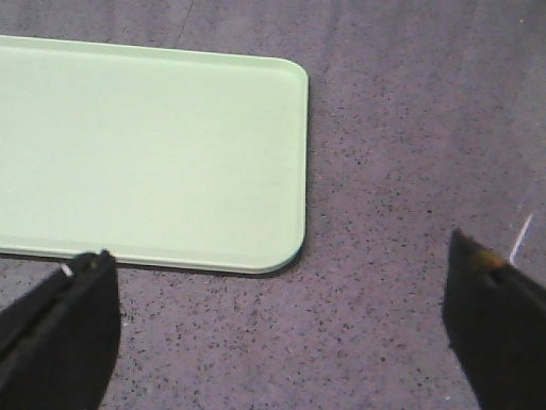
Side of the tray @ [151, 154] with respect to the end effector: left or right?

left

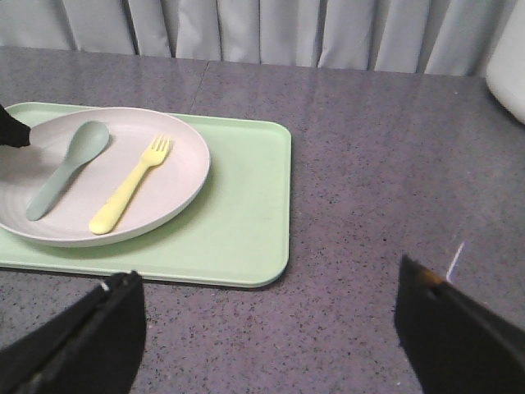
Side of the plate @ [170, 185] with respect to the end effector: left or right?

left

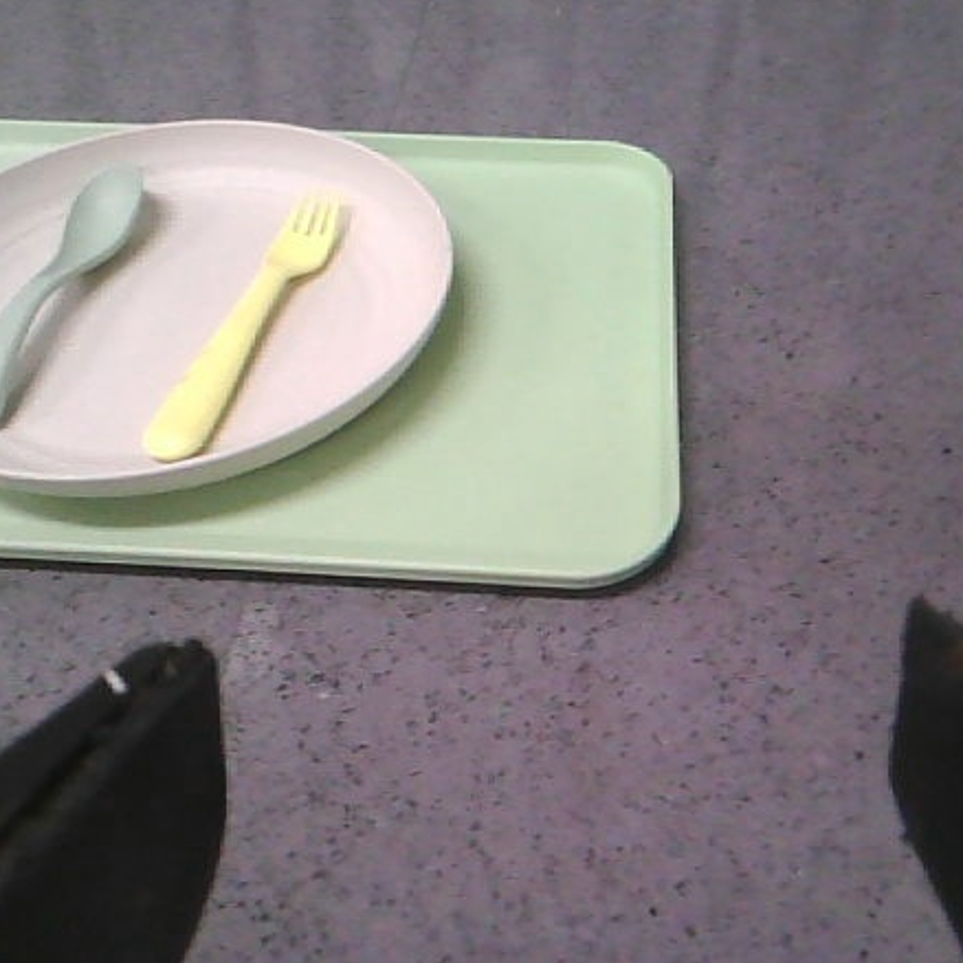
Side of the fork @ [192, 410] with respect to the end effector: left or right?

left

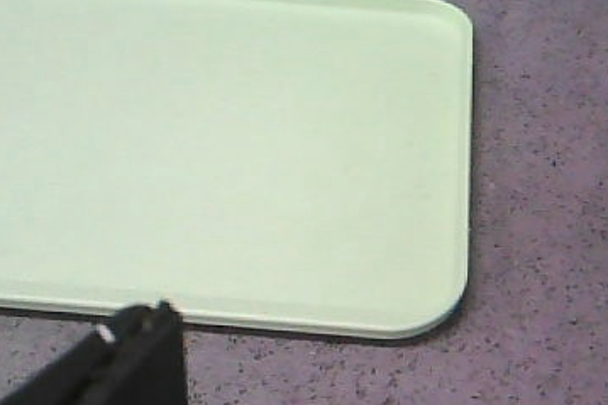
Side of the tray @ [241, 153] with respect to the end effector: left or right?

left

